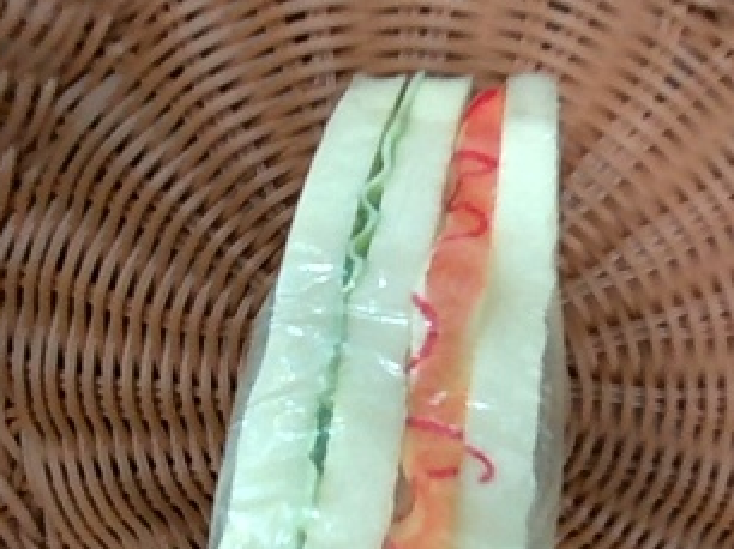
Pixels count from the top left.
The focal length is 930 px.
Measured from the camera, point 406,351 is 6.3 inches away.
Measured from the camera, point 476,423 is 6.0 inches away.
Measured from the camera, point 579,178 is 8.4 inches away.
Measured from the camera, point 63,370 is 9.7 inches away.
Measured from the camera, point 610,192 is 8.3 inches away.
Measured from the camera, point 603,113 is 8.3 inches away.
